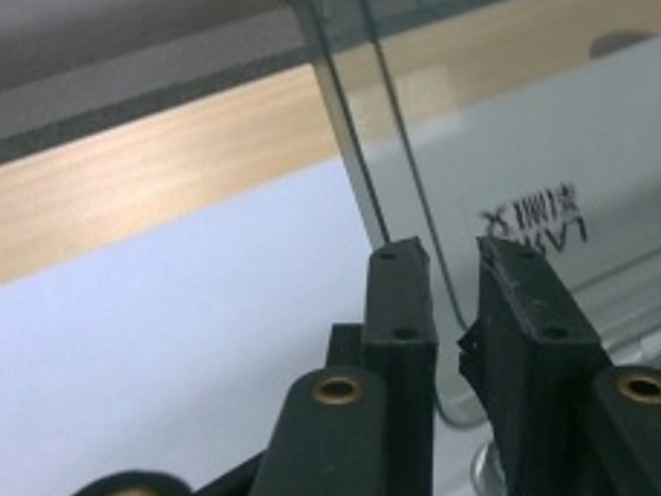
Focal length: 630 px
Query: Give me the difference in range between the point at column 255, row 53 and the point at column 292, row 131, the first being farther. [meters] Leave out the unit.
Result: 1.30
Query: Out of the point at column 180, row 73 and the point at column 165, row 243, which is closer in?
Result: point at column 165, row 243
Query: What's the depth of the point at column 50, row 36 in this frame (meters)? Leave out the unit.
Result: 1.74
